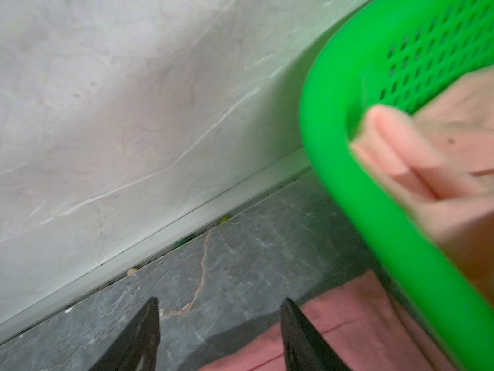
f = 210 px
Query: Answer down or up: on screen, which way is the green basket located at x=402, y=50 from the cloth located at x=365, y=324?
Result: Up.
Query: Relative to the gripper, is the green basket located at x=402, y=50 on the right? Return a boolean.
Result: True
Query: For the gripper to distance itself from the cloth located at x=365, y=324, does it need to move left or right?
Result: Left.
